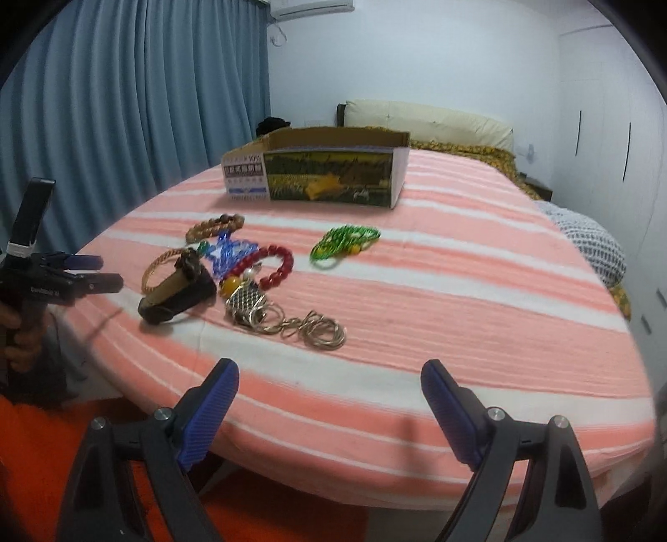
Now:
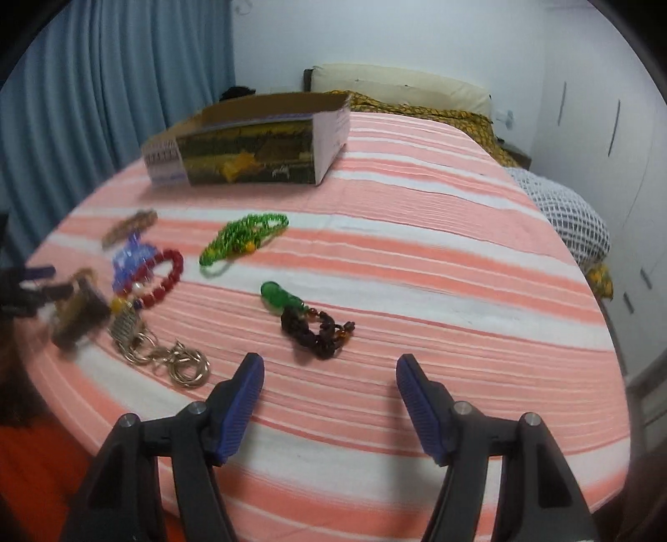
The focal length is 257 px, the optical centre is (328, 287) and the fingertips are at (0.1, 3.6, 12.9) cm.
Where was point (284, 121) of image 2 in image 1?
[365, 152]
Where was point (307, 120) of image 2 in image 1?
[387, 153]
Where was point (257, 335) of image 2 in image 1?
[382, 310]
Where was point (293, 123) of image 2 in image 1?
[375, 154]
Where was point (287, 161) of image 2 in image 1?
[368, 186]
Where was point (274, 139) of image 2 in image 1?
[359, 166]
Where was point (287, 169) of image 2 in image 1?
[367, 193]
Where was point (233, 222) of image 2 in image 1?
[336, 229]
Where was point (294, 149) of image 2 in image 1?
[376, 176]
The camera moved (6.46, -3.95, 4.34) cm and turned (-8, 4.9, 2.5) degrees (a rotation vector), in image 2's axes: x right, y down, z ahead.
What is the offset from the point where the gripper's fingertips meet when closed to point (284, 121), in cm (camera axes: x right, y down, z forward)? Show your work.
In image 1: (365, 152)
Lens distortion: too large to triangulate
Depth ~ 22.0 cm
Right of the camera ~ -4.5 cm
Down from the camera ~ -17.0 cm
From the fingertips = (right, down, depth) - fingertips = (-4.5, -17.0, 22.0) - (0.1, 3.6, 12.9) = (-4.6, -20.6, 9.1) cm
Between the fingers? no
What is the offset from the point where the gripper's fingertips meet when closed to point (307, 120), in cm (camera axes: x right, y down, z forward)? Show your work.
In image 1: (387, 153)
Lens distortion: too large to triangulate
Depth ~ 21.8 cm
Right of the camera ~ -2.2 cm
Down from the camera ~ -16.9 cm
From the fingertips = (right, down, depth) - fingertips = (-2.2, -16.9, 21.8) - (0.1, 3.6, 12.9) = (-2.3, -20.5, 8.9) cm
Between the fingers? no
